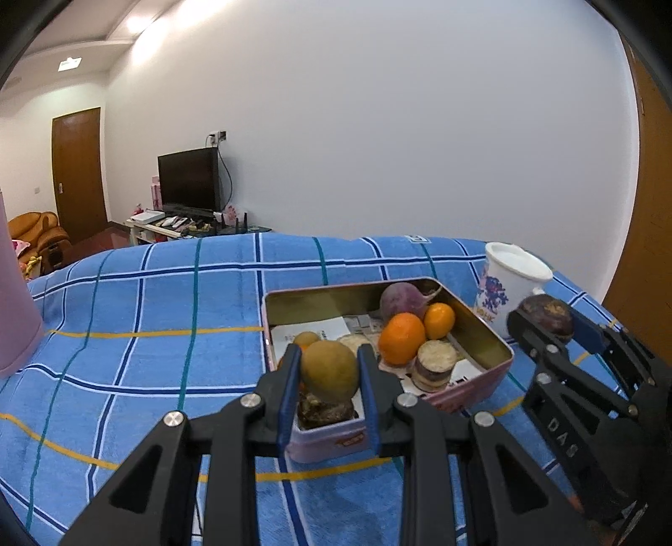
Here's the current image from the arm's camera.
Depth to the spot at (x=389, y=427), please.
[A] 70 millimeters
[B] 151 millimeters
[A]

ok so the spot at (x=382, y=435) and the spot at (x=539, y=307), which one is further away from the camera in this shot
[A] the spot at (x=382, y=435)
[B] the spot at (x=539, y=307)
[B]

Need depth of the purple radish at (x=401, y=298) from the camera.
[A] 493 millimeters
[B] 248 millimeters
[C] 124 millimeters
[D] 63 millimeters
[B]

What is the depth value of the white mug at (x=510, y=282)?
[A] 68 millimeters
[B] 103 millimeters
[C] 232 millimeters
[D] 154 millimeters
[C]

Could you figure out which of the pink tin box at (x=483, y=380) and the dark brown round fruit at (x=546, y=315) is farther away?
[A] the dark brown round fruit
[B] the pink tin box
[B]

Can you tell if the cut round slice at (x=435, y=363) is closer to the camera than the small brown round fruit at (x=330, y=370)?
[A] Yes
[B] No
[B]

